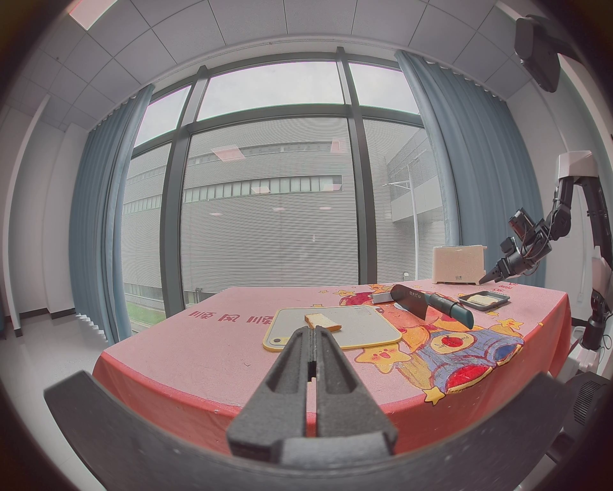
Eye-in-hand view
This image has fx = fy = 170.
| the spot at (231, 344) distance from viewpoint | 26.3 cm |
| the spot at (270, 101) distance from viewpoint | 116.6 cm |
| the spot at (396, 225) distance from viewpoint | 107.2 cm |
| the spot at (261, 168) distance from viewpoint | 116.6 cm |
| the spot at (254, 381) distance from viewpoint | 17.6 cm |
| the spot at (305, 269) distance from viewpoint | 115.4 cm |
